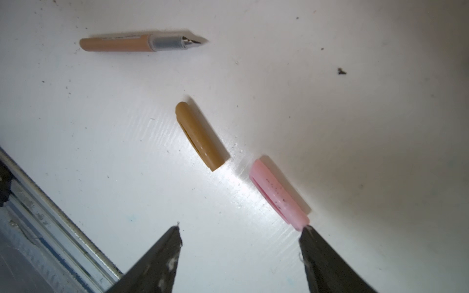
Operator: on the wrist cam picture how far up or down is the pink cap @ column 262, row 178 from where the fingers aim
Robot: Up by 0.2 inches.
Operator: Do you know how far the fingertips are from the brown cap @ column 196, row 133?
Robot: 3.0 inches.
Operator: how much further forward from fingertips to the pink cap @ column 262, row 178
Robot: 1.7 inches.
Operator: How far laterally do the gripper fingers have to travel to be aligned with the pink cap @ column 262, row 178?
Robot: Right by 0.7 inches.
